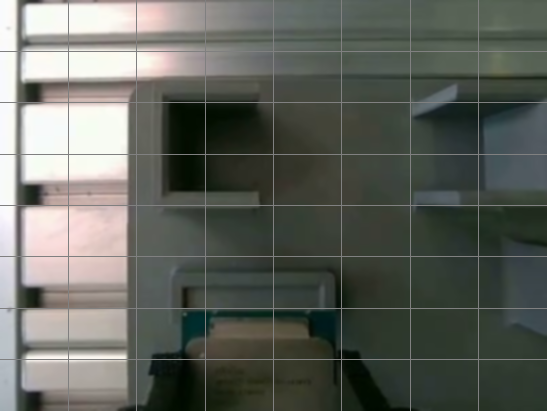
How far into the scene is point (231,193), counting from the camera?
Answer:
Approx. 0.166 m
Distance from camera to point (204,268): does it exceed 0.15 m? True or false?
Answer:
True
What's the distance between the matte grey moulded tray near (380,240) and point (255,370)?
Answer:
Approx. 0.077 m
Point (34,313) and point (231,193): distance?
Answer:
Approx. 0.100 m
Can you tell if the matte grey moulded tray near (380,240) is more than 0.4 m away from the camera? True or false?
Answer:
False
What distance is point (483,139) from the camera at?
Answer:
Approx. 0.212 m
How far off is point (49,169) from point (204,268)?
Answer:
Approx. 0.072 m
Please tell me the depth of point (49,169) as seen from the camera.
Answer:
Approx. 0.204 m
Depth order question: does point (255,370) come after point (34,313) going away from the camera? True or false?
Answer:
False
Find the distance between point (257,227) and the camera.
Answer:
Approx. 0.205 m
